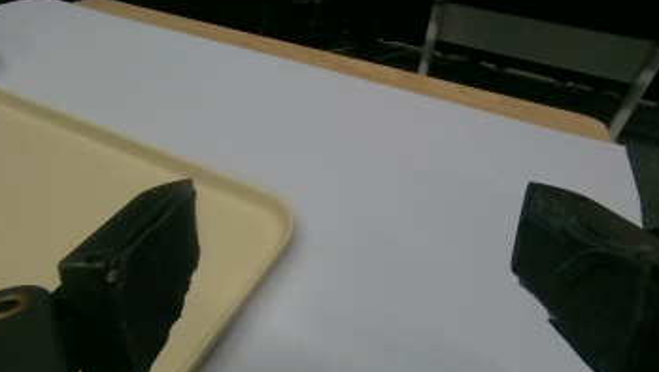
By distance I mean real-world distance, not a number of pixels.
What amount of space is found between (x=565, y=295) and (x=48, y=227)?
28.2 centimetres

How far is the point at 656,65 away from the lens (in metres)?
1.391

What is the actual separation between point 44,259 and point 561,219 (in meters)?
0.264

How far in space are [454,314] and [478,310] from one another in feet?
0.050

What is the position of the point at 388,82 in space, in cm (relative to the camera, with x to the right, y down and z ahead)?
(7.1, -12.7, 50.6)

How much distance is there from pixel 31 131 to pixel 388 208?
29.8 centimetres

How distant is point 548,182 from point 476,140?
0.071 m

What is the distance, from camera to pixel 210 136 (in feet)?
1.156

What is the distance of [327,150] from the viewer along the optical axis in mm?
349

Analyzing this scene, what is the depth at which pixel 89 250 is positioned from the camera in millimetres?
65

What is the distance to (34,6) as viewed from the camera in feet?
1.898

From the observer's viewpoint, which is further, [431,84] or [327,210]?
[431,84]

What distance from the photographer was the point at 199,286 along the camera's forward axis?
23.1cm

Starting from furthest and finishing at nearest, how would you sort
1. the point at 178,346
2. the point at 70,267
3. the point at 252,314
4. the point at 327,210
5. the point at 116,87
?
the point at 116,87, the point at 327,210, the point at 252,314, the point at 178,346, the point at 70,267

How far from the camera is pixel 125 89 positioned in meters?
0.405

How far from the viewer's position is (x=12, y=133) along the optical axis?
32.6 centimetres

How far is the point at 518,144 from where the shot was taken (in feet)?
1.255

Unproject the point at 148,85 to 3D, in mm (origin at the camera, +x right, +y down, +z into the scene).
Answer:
(-186, -103, 413)

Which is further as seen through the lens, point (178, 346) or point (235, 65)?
point (235, 65)

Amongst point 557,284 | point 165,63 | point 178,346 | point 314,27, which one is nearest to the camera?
point 557,284

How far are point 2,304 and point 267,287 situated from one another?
18.3 centimetres

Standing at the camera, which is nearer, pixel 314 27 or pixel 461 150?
pixel 461 150

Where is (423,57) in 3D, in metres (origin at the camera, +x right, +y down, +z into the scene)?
(0.389, -0.532, 1.710)
